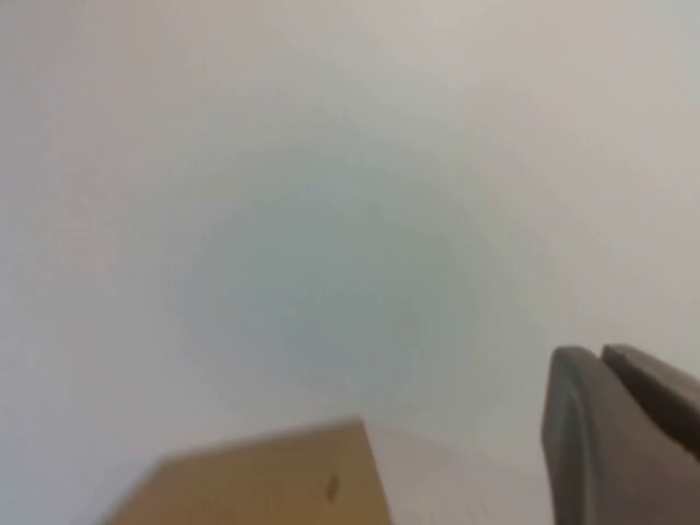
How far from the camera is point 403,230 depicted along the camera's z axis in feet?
2.178

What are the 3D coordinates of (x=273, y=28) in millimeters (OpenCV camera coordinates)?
(-63, -225, 620)

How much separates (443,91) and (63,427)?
557 mm

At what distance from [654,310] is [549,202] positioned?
5.99 inches

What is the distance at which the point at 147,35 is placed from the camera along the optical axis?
0.632 meters

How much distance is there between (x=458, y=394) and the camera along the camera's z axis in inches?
28.14

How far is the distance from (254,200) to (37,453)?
39.8cm

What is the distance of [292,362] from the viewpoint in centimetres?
72.3

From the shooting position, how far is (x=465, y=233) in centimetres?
65.9

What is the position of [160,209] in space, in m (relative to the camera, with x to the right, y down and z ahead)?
(-0.186, -0.062, 0.680)

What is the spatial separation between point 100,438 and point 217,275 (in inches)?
9.64

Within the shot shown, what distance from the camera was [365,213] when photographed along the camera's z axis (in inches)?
26.06

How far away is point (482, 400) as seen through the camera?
0.714 meters

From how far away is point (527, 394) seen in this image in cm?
70.5

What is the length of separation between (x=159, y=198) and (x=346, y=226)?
193 millimetres

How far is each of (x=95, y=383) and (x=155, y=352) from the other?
81mm

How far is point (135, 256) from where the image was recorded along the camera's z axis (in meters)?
0.699

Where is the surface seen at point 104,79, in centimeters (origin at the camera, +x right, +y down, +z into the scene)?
(-23.0, -18.6, 64.7)
